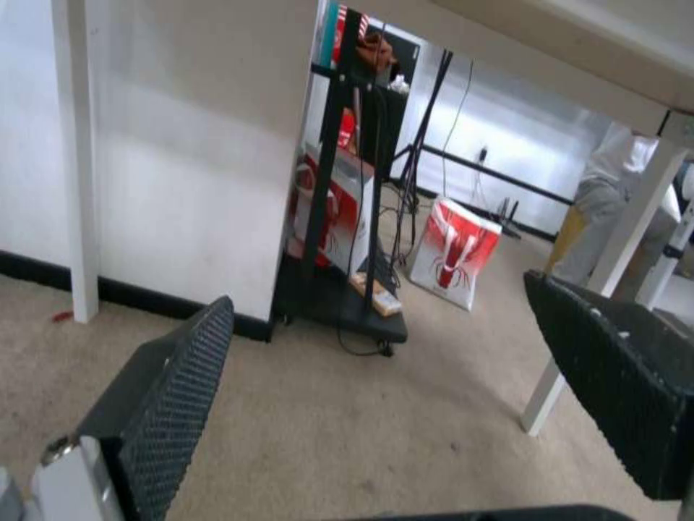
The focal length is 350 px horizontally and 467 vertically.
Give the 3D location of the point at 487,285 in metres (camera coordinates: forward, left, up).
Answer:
(1.848, -0.730, -0.073)

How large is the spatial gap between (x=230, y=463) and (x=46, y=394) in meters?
0.37

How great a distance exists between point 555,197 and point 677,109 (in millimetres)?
2482

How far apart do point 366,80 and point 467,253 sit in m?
0.77

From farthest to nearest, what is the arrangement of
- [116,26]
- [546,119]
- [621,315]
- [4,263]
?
[546,119] > [4,263] > [116,26] > [621,315]

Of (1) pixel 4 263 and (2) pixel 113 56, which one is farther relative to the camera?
(1) pixel 4 263

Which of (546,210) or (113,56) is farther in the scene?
(546,210)

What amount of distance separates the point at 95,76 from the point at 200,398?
88.4 cm

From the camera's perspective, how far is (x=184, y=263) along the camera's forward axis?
0.90 metres

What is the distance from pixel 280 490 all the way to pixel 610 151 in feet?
6.75

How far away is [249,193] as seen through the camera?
2.778ft

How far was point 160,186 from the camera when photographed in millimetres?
826

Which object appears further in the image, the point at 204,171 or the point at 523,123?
the point at 523,123

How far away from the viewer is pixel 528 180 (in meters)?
3.08

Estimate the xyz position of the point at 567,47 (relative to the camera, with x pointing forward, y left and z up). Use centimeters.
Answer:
(58.6, -36.7, 27.8)

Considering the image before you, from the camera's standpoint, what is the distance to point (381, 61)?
0.91 meters

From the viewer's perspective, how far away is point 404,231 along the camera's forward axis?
200.8 centimetres

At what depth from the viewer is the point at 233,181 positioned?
32.87 inches

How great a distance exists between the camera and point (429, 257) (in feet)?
5.00

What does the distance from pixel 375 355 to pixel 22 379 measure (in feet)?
2.74

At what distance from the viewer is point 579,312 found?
0.09 meters

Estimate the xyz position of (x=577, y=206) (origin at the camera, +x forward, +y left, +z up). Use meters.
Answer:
(1.963, -1.286, 0.255)

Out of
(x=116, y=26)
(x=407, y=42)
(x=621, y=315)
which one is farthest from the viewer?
(x=407, y=42)
